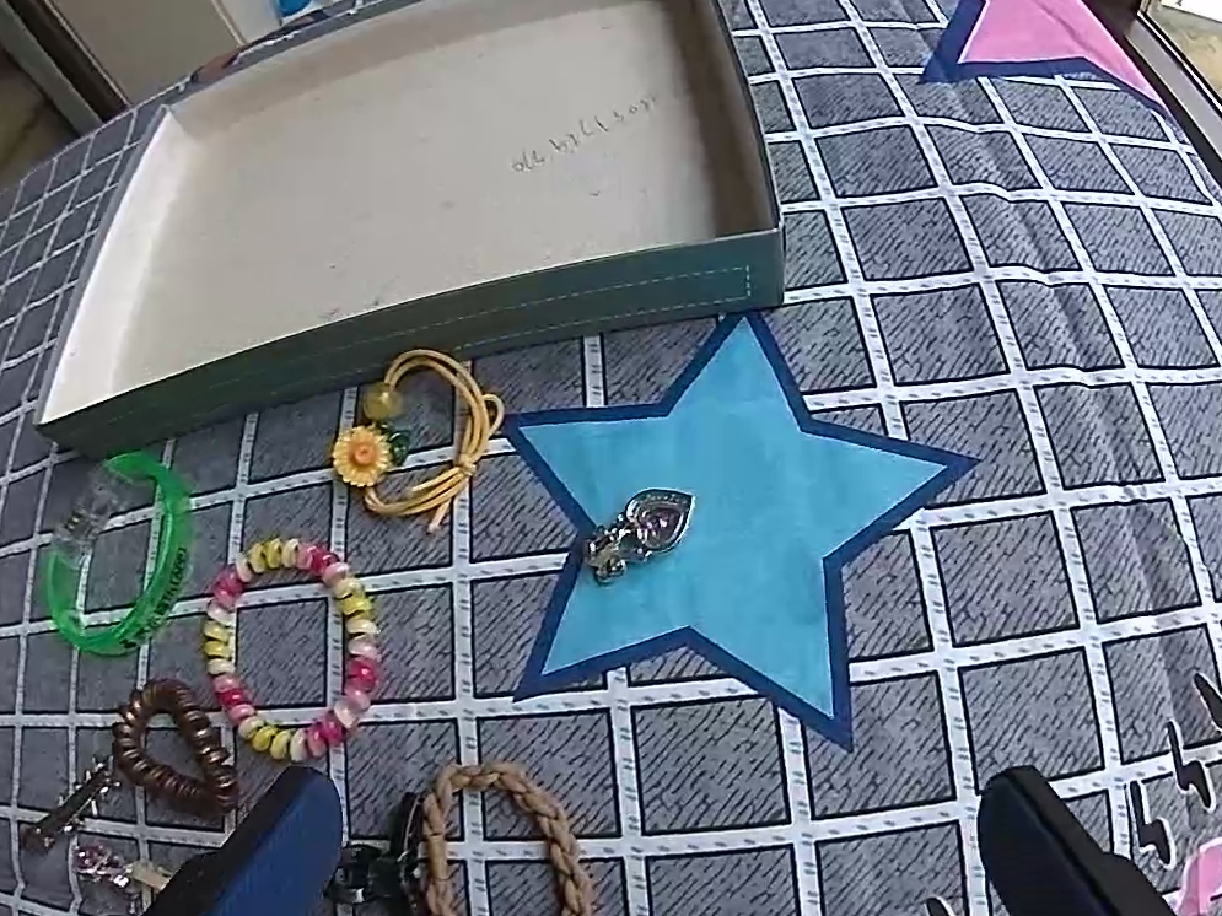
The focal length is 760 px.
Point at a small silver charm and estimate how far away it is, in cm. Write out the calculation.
Location: (652, 522)
Edge pixels: (586, 566), (691, 496)
Size in the image = √((691 - 586)² + (566 - 496)²) = 126 px
Actual size ≈ 3.4 cm
Distance from the camera = focal length × actual size / size in the image = 760 × 3.4 / 126 = 20.5 cm
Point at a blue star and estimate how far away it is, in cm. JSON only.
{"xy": [789, 494], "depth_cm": 20.6}
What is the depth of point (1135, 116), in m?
0.24
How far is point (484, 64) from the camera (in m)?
0.29
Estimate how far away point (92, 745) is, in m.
0.21
